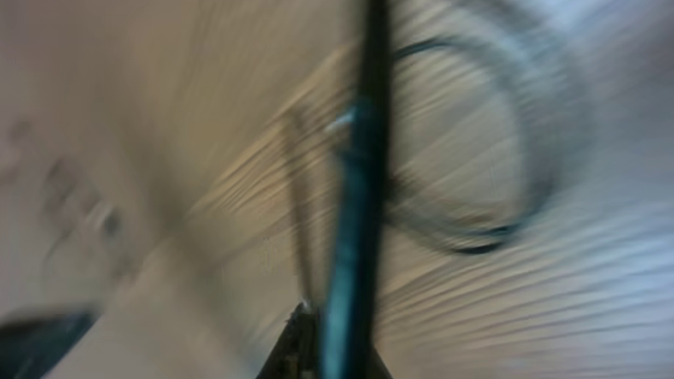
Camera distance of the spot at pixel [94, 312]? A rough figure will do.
98cm
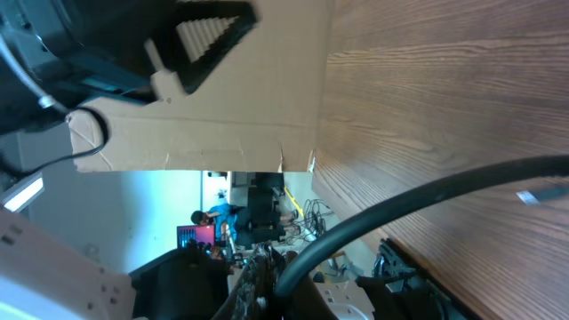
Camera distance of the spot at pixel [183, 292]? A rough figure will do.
27cm
